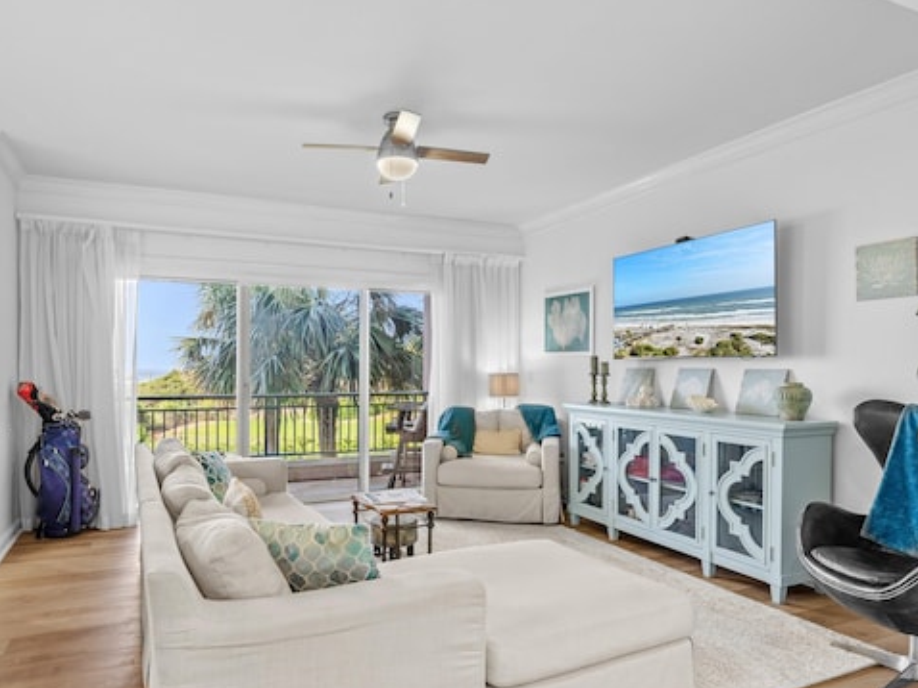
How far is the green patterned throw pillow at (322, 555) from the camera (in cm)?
181.1
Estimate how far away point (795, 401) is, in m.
3.449
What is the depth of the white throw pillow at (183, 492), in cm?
225.2
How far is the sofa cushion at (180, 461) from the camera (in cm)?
280.0
